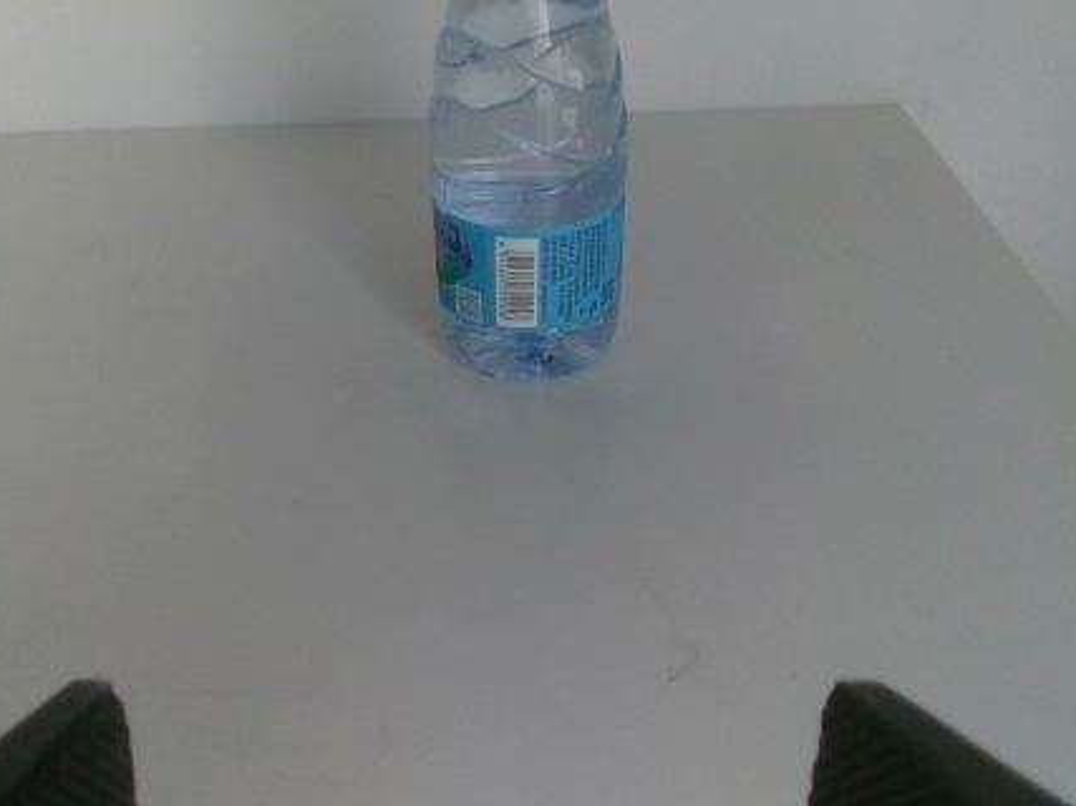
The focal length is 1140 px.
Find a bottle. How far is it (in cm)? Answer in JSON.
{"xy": [527, 104], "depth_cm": 35.5}
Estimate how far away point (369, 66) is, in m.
0.601
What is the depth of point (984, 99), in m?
0.600
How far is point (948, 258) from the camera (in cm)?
47.3
